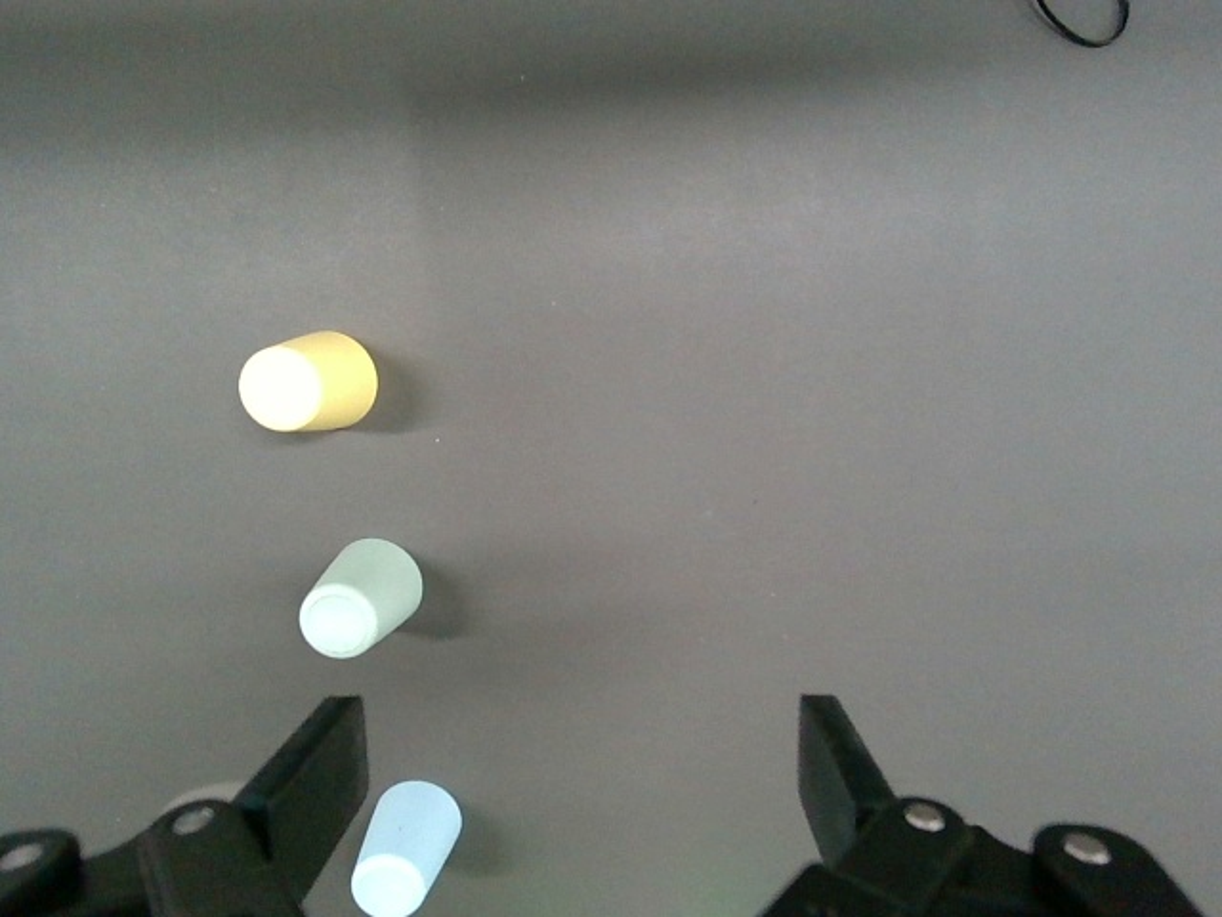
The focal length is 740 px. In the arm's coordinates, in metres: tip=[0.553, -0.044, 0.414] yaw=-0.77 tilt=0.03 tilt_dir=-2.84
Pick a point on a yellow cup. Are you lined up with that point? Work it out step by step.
Yellow cup: at (316, 381)
Spot straight below the gripper: (605, 460)
Gap right in the image ≈ -0.193 m
Gap up in the image ≈ 0.067 m
Image right, in the arm's axes = (cos(yaw), sin(yaw)) = (cos(-0.77), sin(-0.77)) = (0.718, -0.696)
Image up, in the arm's axes = (-sin(yaw), cos(yaw)) = (0.696, 0.718)
Move = gap right × image right + gap up × image up = -0.193 × (0.718, -0.696) + 0.067 × (0.696, 0.718) = (-0.092, 0.182) m
Target = tip + move = (0.553, -0.044) + (-0.092, 0.182) = (0.461, 0.138) m
Distance to move = √((-0.092)² + 0.182²) = 0.204 m
Lined up (within 0.02 m)? 0.204 ≥ 0.02, so no
